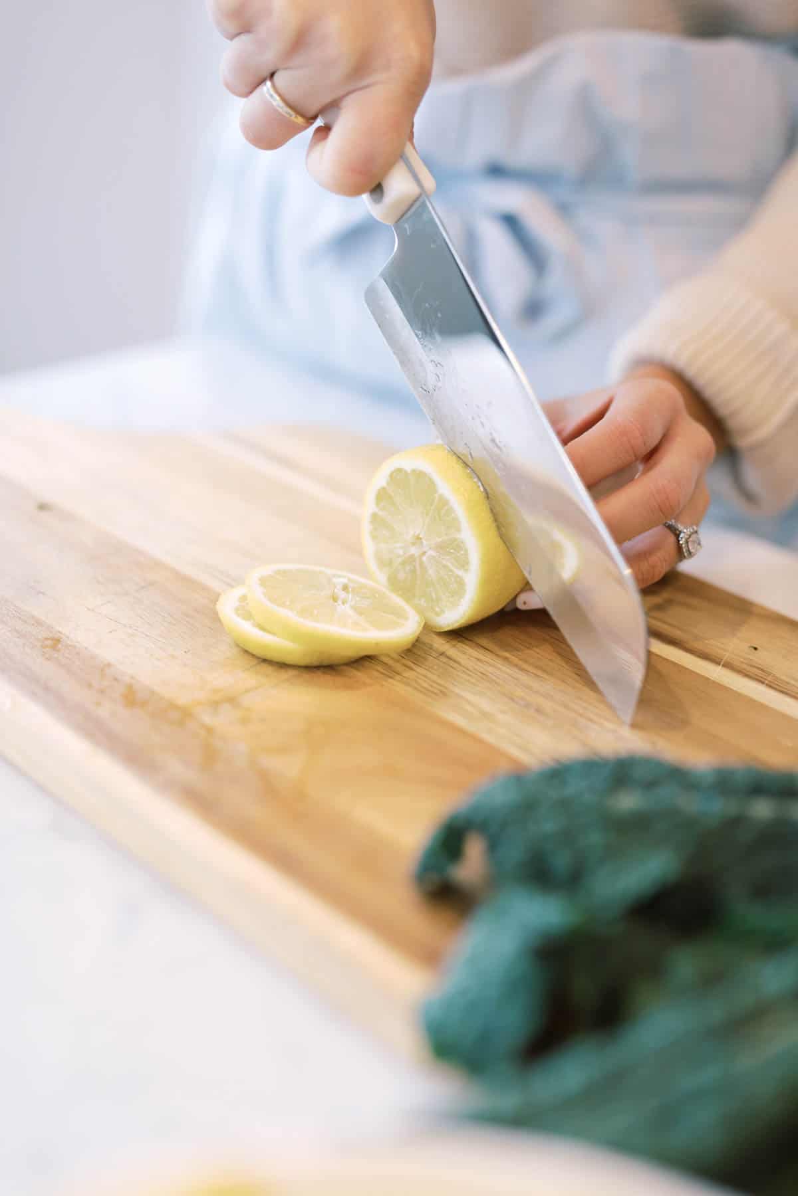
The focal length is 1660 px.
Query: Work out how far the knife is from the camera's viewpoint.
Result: 52.7 centimetres
